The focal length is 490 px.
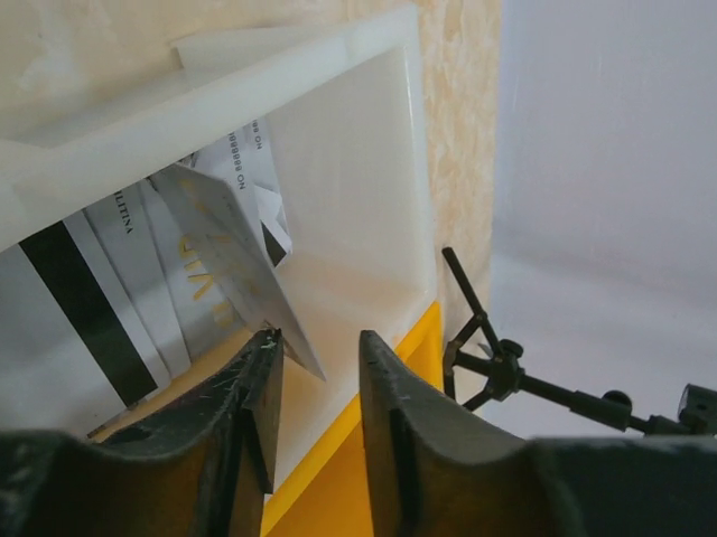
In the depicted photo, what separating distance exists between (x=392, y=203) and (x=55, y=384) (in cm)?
13.3

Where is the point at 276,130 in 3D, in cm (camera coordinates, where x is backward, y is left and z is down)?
(-19.9, 3.4, -5.7)

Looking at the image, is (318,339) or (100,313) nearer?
(100,313)

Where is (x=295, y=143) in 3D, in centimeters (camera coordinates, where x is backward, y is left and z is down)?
(-19.7, 2.6, -5.1)

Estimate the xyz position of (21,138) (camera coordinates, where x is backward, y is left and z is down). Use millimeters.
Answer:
(-134, 98, -38)

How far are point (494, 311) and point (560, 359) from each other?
3.36 inches

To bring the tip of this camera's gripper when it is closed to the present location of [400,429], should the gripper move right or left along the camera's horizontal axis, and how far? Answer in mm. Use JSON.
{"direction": "right", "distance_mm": 19}

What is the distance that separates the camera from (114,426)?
0.559 feet

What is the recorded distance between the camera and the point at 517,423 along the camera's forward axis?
2.045 ft

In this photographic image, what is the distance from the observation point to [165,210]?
0.160 m

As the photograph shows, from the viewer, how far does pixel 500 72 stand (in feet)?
1.391

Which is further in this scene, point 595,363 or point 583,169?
point 595,363

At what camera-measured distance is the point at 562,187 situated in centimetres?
44.5

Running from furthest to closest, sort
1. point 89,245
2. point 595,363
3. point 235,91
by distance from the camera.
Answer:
point 595,363 > point 89,245 > point 235,91

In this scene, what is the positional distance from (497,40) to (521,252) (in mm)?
206

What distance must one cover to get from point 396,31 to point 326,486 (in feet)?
0.767

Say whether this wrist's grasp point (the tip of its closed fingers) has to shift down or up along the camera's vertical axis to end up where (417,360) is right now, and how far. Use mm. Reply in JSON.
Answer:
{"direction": "down", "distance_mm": 21}

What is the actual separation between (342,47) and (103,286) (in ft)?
0.339

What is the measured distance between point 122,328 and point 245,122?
0.092 meters

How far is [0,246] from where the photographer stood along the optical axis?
0.248 ft

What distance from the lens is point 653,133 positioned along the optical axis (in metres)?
0.383

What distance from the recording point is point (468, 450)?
6.5cm

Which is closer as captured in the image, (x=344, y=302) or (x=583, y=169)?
(x=344, y=302)

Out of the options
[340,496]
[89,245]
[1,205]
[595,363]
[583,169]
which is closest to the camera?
[1,205]

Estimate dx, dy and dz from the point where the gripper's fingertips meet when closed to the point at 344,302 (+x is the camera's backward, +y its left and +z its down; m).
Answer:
(-0.059, -0.007, -0.007)

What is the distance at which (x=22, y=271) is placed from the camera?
5.21 inches

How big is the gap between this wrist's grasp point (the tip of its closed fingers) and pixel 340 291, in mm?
66
